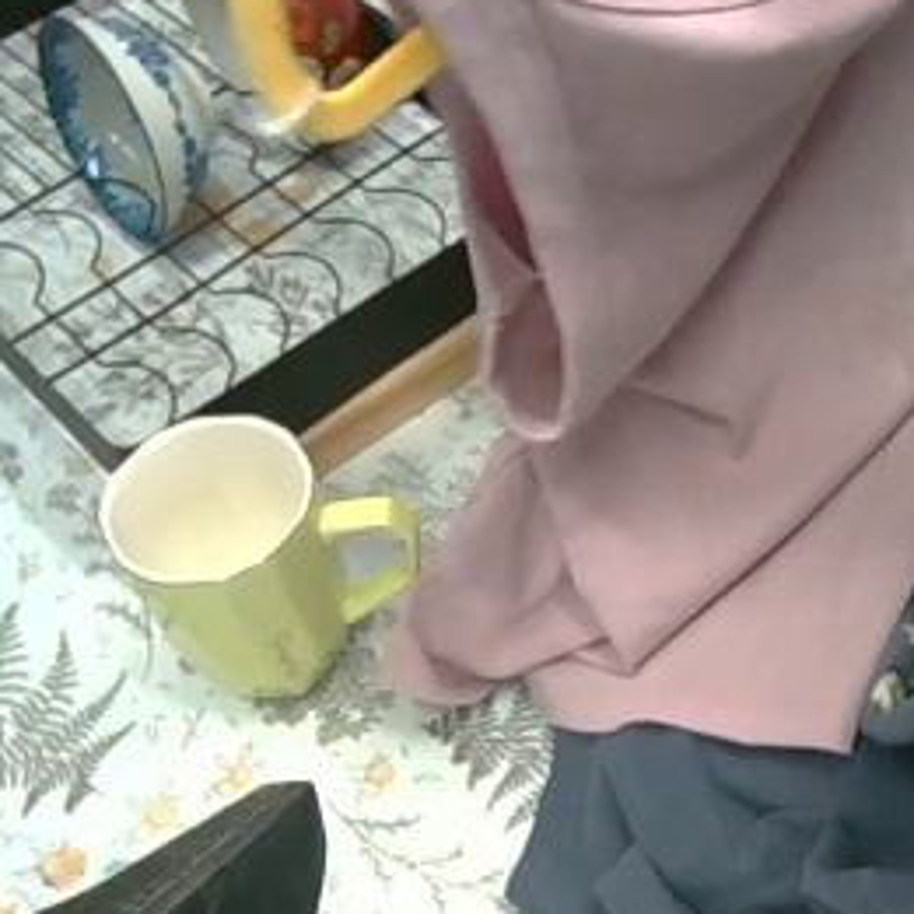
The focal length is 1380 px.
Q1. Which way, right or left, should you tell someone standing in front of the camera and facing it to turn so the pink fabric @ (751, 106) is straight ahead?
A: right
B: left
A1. B

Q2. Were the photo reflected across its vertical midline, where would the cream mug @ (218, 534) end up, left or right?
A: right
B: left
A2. A

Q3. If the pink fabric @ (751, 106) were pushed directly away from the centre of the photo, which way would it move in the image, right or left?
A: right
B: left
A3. A

